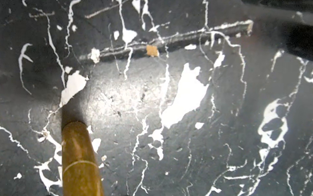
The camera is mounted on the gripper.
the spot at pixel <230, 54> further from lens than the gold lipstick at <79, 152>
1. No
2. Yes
2.
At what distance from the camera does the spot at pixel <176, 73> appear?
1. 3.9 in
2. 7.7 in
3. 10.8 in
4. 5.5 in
4.
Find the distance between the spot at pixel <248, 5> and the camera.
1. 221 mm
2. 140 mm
2.
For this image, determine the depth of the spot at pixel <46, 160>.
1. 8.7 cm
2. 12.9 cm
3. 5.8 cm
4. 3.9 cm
2.
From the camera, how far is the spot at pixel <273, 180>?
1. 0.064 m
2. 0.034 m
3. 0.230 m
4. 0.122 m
3.
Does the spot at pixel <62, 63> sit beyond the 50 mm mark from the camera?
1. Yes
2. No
1.
